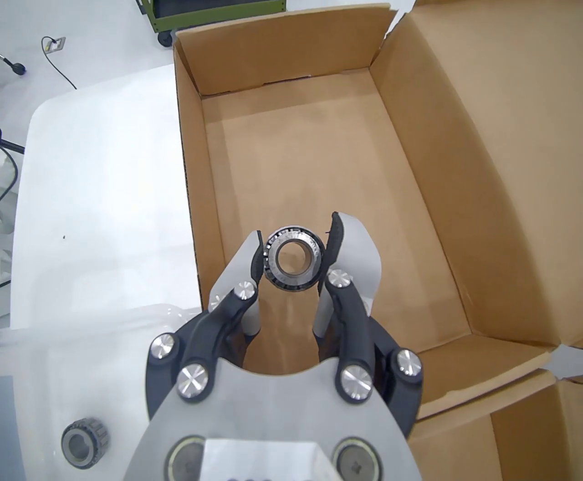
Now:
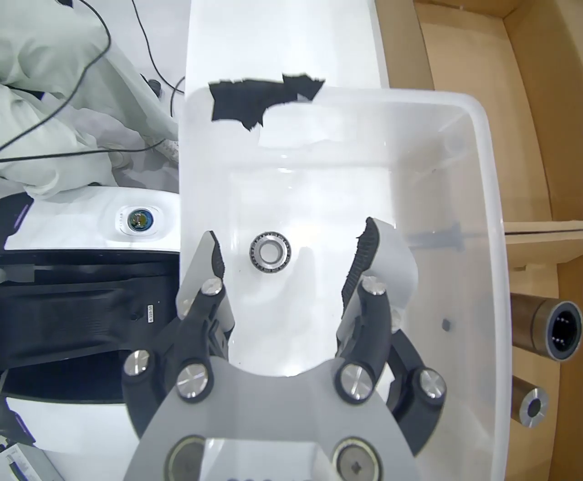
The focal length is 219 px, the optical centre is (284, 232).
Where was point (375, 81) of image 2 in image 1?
hidden
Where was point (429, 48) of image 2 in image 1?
[264, 144]
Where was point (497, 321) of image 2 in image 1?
out of view
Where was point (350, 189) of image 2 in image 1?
hidden
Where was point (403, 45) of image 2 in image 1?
[195, 173]
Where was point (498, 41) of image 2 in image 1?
[361, 101]
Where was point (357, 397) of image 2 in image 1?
on the gripper
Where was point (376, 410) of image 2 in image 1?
on the gripper
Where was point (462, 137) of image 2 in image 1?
hidden
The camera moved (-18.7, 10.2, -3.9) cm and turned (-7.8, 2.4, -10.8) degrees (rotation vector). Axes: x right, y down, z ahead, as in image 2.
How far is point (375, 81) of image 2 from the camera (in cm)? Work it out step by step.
Same point in image 1: hidden, so can't triangulate
Depth ~ 24.0 cm
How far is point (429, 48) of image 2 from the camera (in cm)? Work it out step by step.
Same point in image 1: (264, 144)
Lens distortion: too large to triangulate
Depth ~ 24.4 cm
